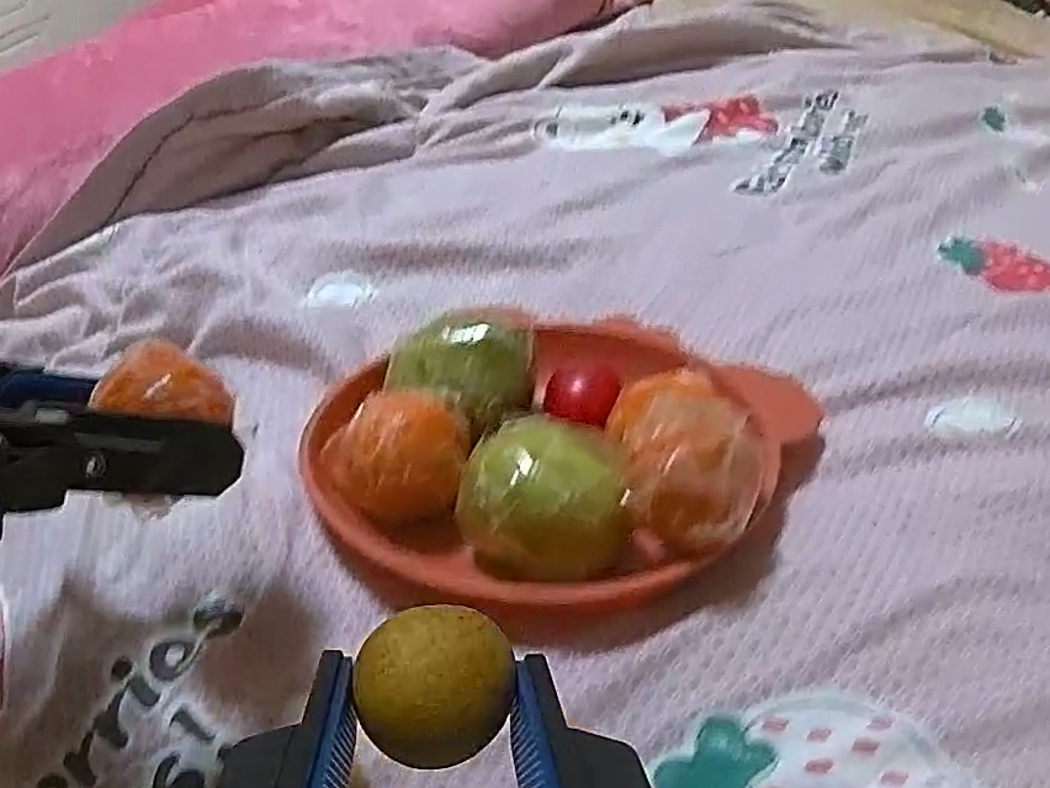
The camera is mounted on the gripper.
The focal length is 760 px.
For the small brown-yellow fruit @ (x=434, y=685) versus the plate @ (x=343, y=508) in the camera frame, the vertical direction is down.
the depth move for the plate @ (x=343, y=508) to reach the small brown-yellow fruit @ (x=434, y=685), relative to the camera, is closer
